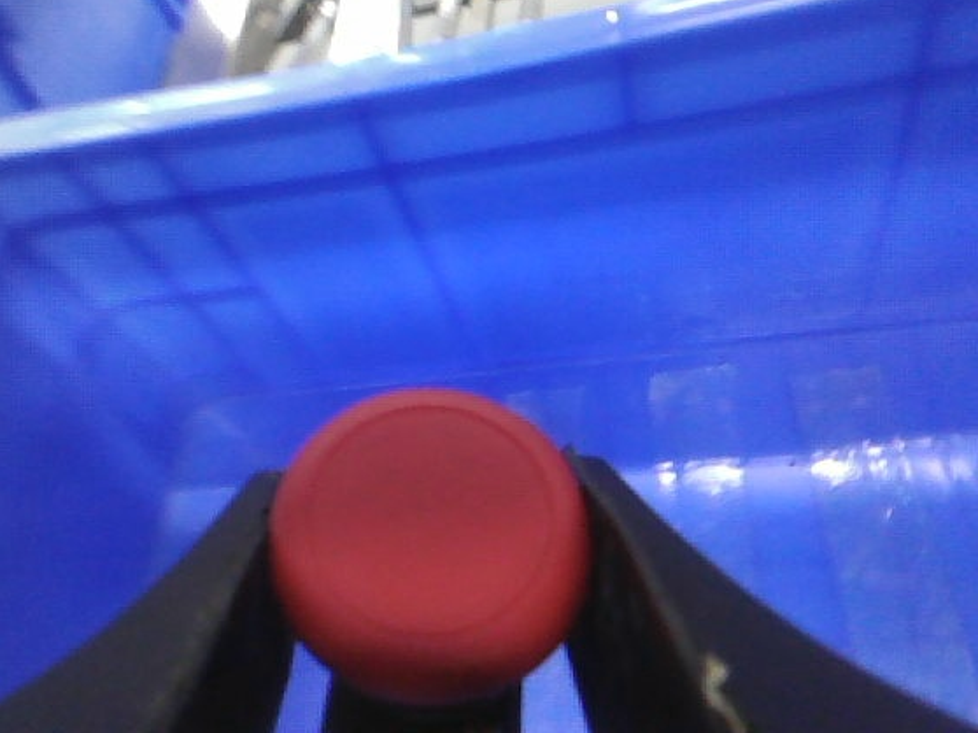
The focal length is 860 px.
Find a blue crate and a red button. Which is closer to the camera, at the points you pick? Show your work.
Blue crate: at (672, 225), depth ≈ 25.8 cm
Red button: at (430, 526), depth ≈ 9.0 cm
Depths: 9.0 < 25.8
Closer to the camera: red button
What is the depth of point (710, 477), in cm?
29.5
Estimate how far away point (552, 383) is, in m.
0.33
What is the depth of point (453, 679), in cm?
8.3
